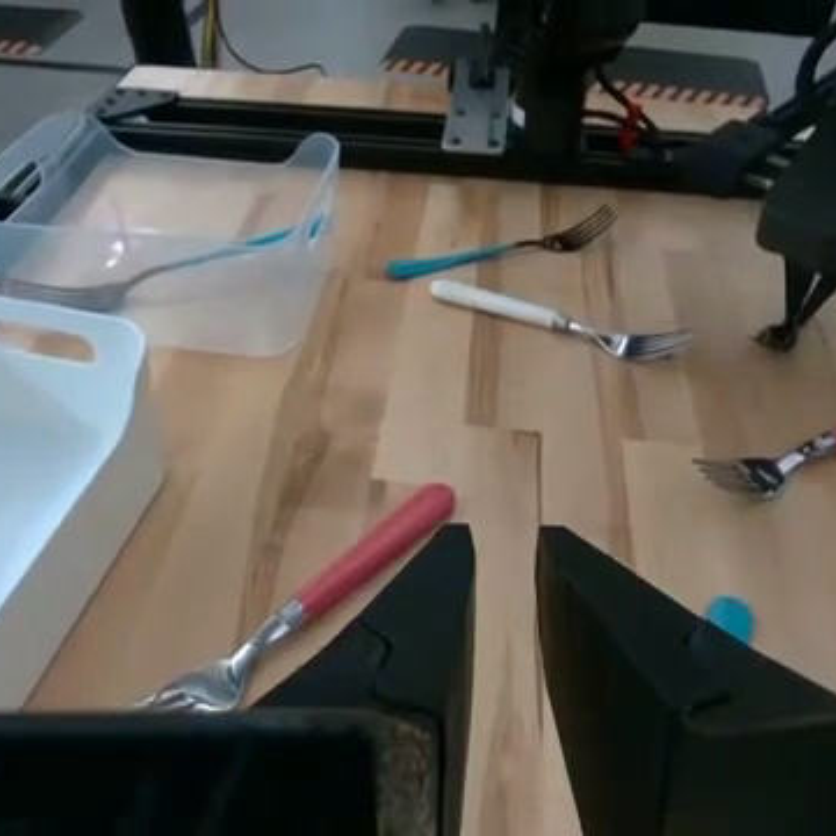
The red-handled fork at (753, 477) is positioned to the gripper's right.
The Euclidean distance from the gripper fingertips to the red handle at (335, 584) is 236 mm.
The remaining forward travel before the fingers are even with the red-handled fork at (753, 477) is 258 mm.
